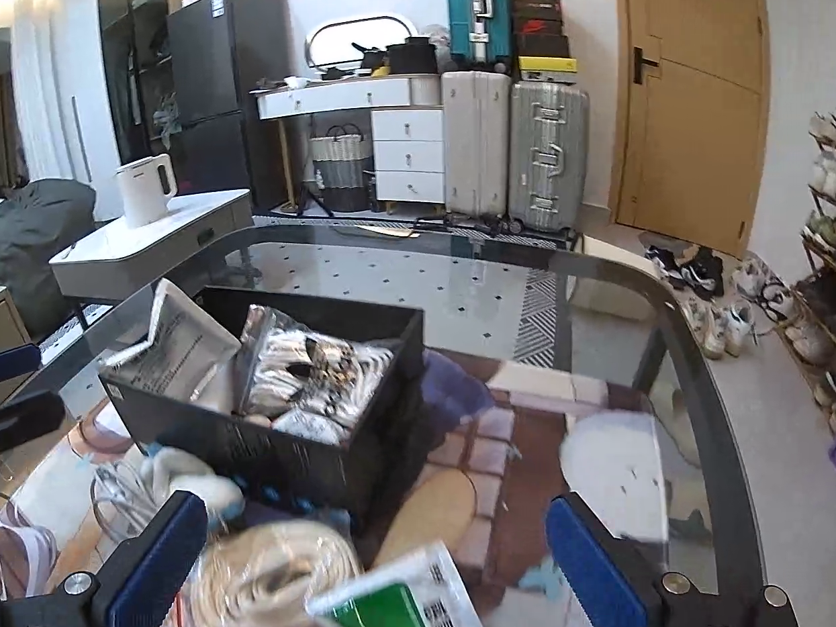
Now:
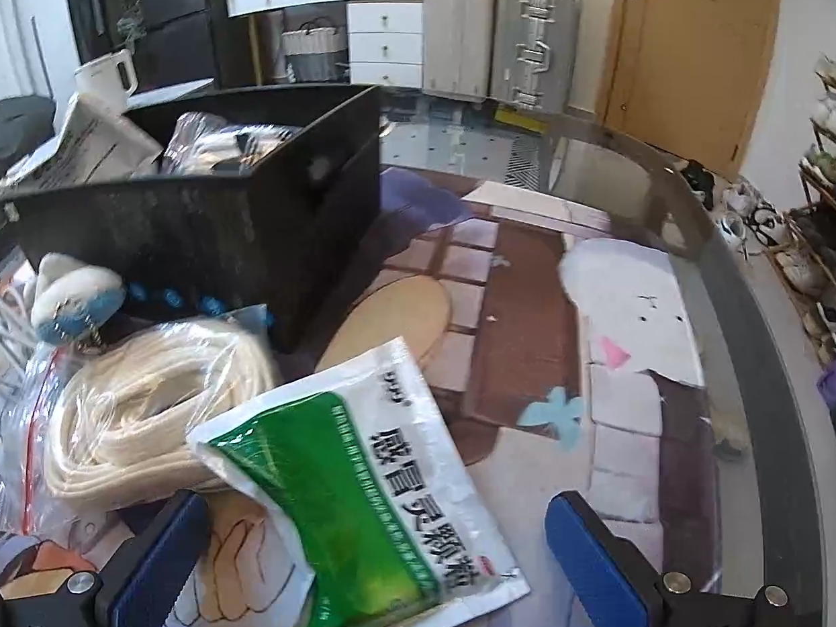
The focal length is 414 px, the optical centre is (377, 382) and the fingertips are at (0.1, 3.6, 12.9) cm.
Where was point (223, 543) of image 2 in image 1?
out of view
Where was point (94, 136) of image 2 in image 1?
[181, 328]
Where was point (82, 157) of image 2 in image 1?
[172, 346]
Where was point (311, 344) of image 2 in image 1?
[375, 528]
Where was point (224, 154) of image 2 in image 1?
[295, 356]
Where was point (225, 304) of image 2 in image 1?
[315, 505]
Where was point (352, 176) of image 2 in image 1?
[406, 396]
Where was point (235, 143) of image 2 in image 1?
[304, 347]
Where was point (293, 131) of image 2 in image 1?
[355, 351]
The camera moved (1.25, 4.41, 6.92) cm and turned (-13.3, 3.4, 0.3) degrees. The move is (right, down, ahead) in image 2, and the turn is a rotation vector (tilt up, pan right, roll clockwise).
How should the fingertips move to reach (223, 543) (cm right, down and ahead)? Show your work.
Match in image 1: out of view, so can't triangulate
Depth ≈ 11.2 cm
Right of the camera ≈ -4.7 cm
Down from the camera ≈ 4.9 cm
Offset = (right, down, depth) − fingertips = (-4.7, 4.9, 11.2) − (0.1, 3.6, 12.9) = (-4.8, 1.3, -1.7) cm
Between the fingers? maybe
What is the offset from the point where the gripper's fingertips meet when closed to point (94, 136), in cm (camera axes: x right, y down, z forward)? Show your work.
Match in image 1: (181, 328)
Lens distortion: too large to triangulate
Depth ≈ 15.4 cm
Right of the camera ≈ -15.4 cm
Down from the camera ≈ -13.4 cm
Offset = (right, down, depth) − fingertips = (-15.4, -13.4, 15.4) − (0.1, 3.6, 12.9) = (-15.5, -17.0, 2.5) cm
Between the fingers? no
